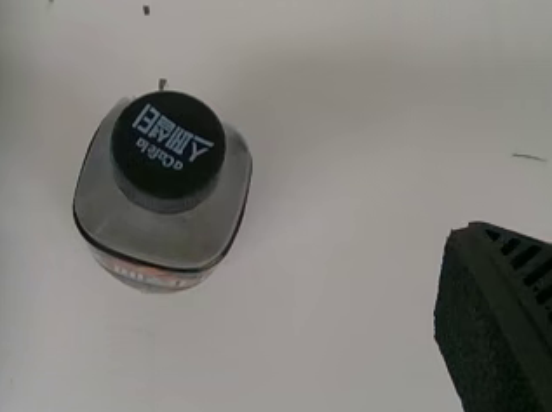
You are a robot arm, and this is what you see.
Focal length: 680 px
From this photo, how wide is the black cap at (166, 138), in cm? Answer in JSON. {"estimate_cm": 3.6}
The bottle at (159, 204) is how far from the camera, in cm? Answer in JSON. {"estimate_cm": 22.1}
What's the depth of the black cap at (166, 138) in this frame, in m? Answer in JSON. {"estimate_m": 0.221}
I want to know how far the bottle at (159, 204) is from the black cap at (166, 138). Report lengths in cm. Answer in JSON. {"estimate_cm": 2.2}
